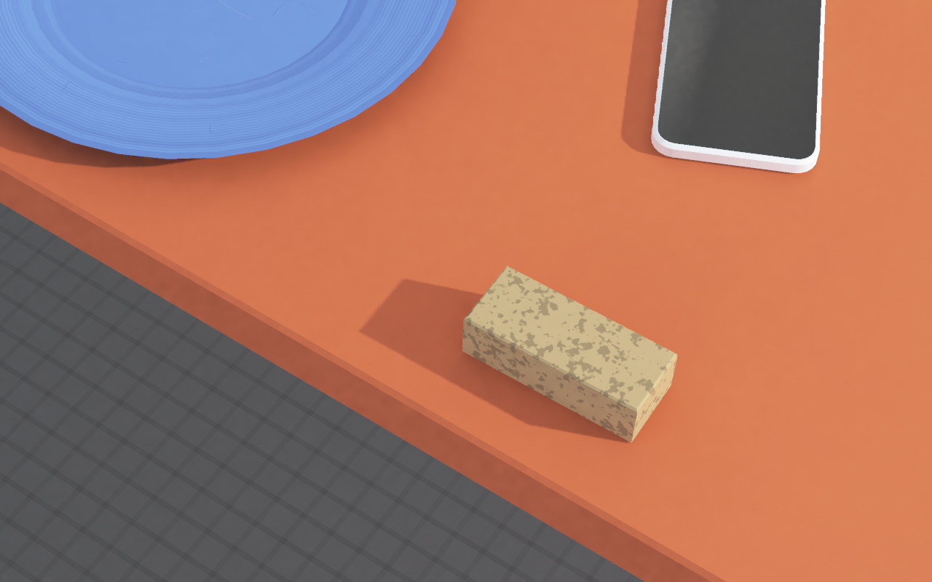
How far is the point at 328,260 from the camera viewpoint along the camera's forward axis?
27.32 inches

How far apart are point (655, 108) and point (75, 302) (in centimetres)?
118.3

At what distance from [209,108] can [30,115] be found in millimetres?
73

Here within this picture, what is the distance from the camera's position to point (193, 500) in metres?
1.675

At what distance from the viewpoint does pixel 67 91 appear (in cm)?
73.0

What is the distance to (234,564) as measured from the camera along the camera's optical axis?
1.636 m

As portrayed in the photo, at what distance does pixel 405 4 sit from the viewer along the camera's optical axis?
0.765 metres

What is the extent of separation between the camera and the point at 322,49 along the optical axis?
756 millimetres

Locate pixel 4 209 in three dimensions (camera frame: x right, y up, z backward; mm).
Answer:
(-499, 89, -1885)

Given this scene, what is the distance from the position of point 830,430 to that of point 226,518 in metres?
1.089

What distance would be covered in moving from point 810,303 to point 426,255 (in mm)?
153

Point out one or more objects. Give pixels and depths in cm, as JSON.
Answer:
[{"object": "box", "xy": [569, 353], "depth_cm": 64.3}]

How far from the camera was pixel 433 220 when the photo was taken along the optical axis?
0.708m

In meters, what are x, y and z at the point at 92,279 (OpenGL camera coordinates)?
(-0.392, 0.012, -1.831)

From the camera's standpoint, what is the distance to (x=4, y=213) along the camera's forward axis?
1881 mm

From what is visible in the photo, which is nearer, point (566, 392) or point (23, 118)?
point (566, 392)

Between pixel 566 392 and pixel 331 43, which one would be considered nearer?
pixel 566 392

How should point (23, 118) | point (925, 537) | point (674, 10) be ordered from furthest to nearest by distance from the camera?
1. point (674, 10)
2. point (23, 118)
3. point (925, 537)
